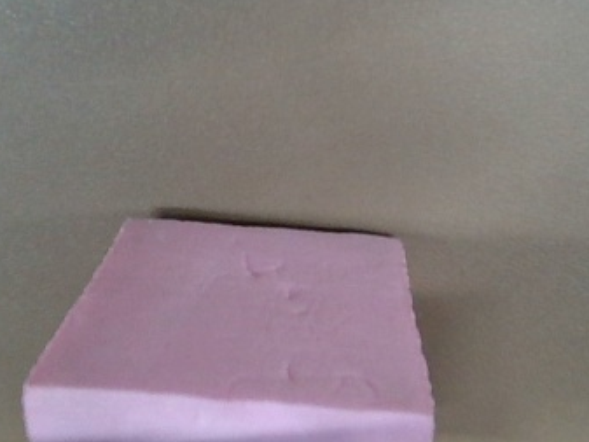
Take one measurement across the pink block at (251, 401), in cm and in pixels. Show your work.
Real size ≈ 5.9 cm
Edges: (25, 401), (432, 401)
Size in pixels = 432 - 25 = 407 px
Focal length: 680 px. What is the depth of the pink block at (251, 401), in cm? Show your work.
Depth = focal length · real size / size in pixels = 680 · 5.9 / 407 = 9.9 cm
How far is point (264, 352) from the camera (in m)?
0.106
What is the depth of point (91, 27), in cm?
14.5
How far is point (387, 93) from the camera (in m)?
0.144
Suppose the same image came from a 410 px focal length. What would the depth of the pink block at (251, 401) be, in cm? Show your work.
Depth = focal length · real size / size in pixels = 410 · 5.9 / 407 = 5.9 cm
